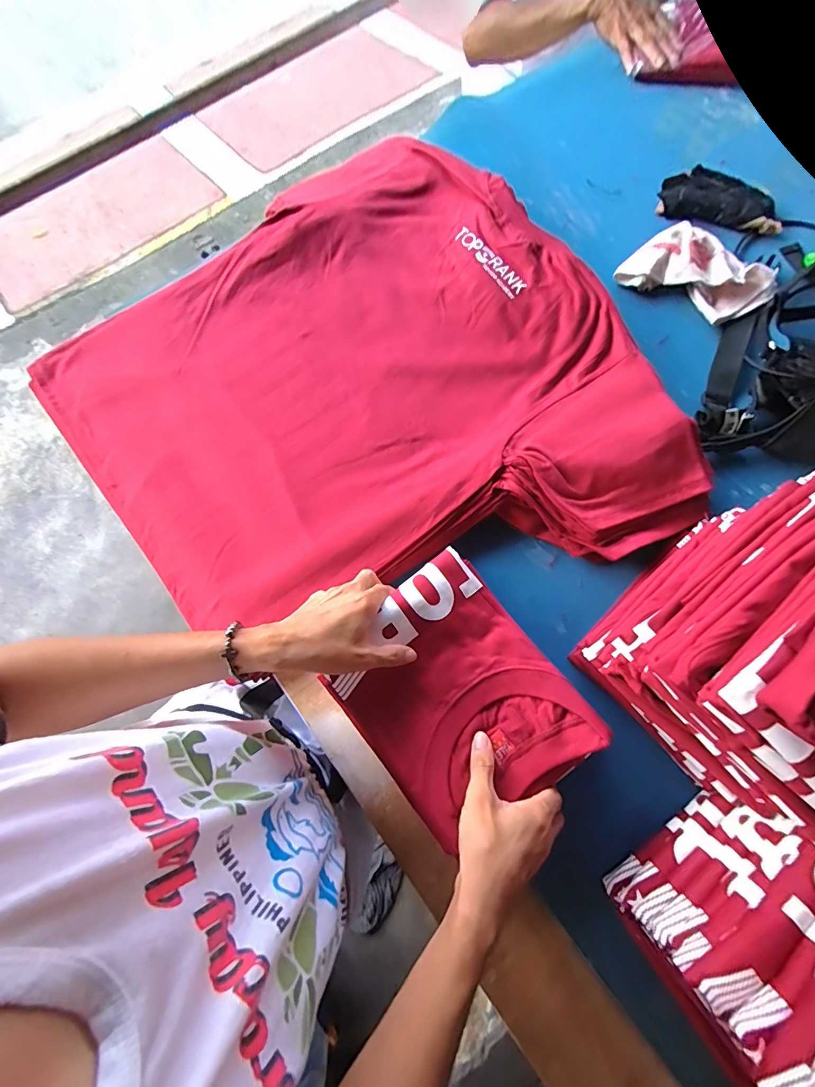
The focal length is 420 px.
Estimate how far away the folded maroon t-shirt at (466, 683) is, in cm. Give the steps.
Opposite edges: (401, 583), (553, 788)
Real span ≈ 24.8 cm
Apparent span = √((553 - 401)² + (788 - 583)²) = 255 px
Distance from the camera = focal length · real span / apparent span = 420 · 24.8 / 255 = 40.8 cm
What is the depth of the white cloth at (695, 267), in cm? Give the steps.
Opposite edges: (639, 247), (766, 302)
Real span ≈ 19.9 cm
Apparent span = √((766 - 639)² + (302 - 247)²) = 138 px
Distance from the camera = focal length · real span / apparent span = 420 · 19.9 / 138 = 60.6 cm
